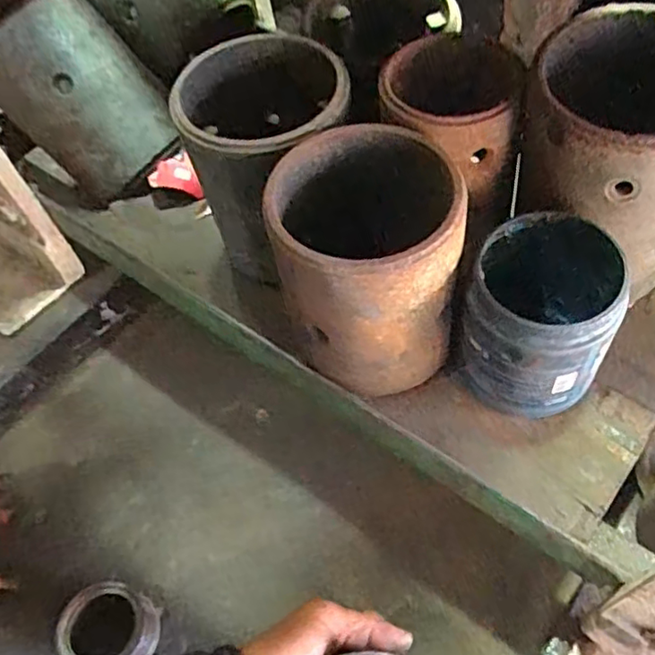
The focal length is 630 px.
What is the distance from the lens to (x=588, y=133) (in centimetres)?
33.6

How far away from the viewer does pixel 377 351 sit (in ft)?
1.245

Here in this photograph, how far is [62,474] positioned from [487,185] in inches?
17.27

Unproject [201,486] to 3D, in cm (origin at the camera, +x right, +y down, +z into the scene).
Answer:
(-10.6, 14.1, 54.7)

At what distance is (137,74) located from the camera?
565 mm

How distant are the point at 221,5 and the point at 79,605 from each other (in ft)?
1.642

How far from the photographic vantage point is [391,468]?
0.514m

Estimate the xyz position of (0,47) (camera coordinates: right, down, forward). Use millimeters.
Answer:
(-238, -203, 525)

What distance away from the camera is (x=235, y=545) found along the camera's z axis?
19.98 inches

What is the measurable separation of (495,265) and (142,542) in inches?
14.07

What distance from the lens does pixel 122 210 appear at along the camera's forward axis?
22.71 inches

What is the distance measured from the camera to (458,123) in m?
0.374

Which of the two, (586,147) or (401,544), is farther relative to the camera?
(401,544)

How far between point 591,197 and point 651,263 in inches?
3.55

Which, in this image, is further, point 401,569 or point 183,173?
point 183,173

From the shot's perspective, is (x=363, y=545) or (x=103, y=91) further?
(x=103, y=91)

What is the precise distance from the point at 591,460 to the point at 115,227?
43.0cm

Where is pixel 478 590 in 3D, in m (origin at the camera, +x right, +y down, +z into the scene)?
(0.120, 0.208, 0.467)

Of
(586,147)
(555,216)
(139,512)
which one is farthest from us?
(139,512)

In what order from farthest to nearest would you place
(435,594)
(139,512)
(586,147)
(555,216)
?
(139,512), (435,594), (555,216), (586,147)

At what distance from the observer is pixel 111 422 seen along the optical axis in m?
0.606

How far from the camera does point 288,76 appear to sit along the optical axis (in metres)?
0.455

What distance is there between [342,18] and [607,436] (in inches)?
14.18
